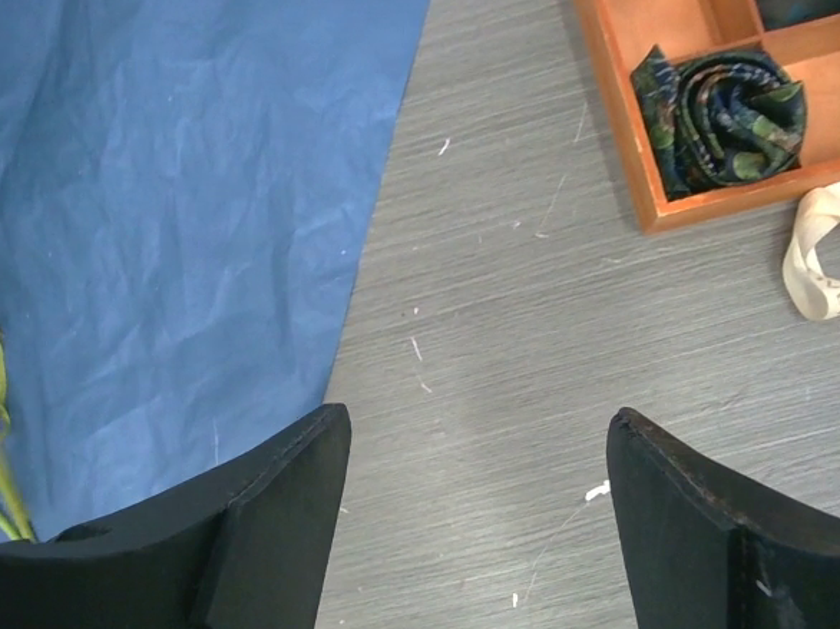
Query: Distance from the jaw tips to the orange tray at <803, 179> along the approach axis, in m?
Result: It's 0.221 m.
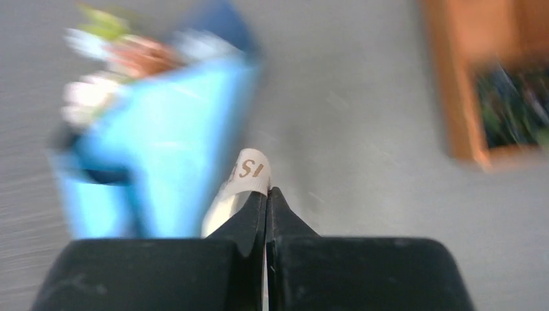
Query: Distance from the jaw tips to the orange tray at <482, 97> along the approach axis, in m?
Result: It's 0.130 m.
